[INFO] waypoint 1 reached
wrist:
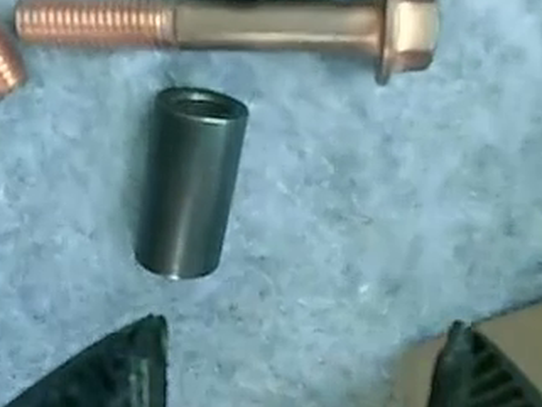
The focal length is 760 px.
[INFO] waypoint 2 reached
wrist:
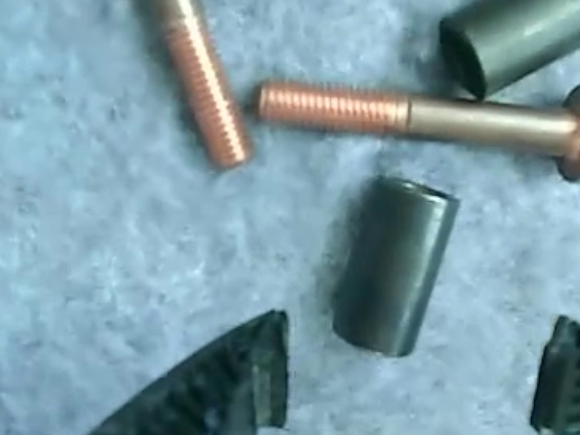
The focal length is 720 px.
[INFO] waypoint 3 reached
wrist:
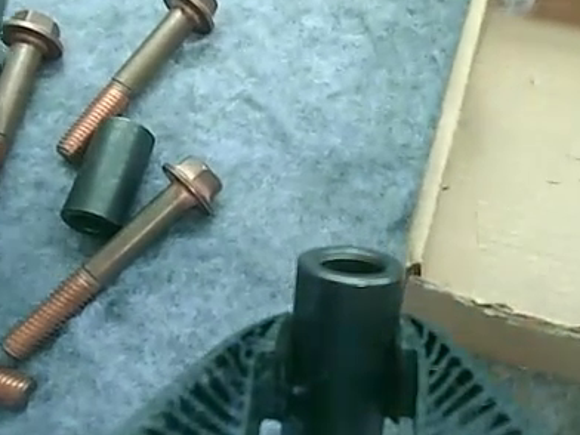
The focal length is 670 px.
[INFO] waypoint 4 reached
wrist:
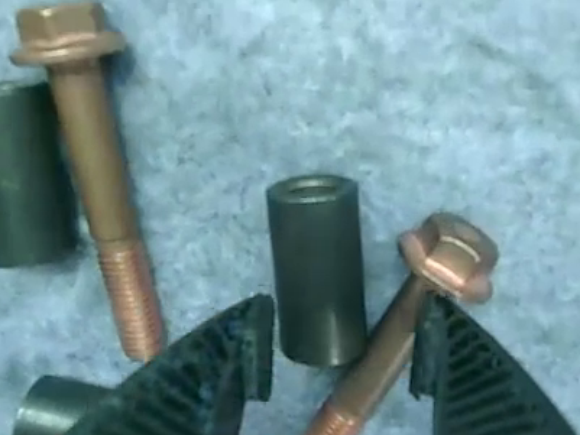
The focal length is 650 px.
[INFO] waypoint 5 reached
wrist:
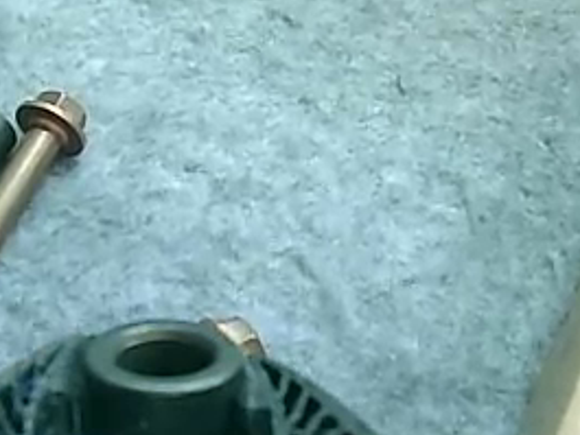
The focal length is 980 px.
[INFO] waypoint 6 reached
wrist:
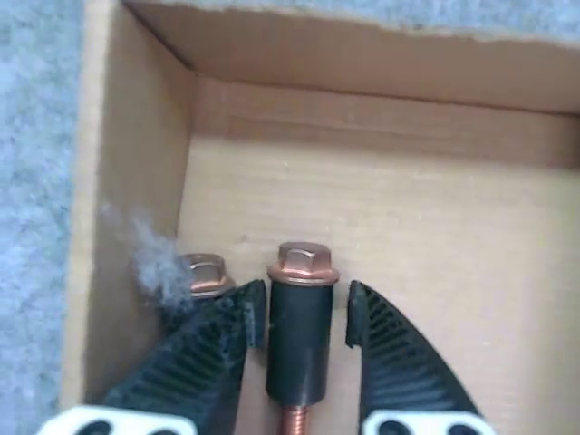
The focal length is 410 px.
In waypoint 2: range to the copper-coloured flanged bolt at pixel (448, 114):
14.1 centimeters
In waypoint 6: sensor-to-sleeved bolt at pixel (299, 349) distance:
10.9 centimeters
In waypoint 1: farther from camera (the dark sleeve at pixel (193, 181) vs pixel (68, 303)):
pixel (68, 303)
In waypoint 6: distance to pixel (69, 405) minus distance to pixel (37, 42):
-4.8 centimeters
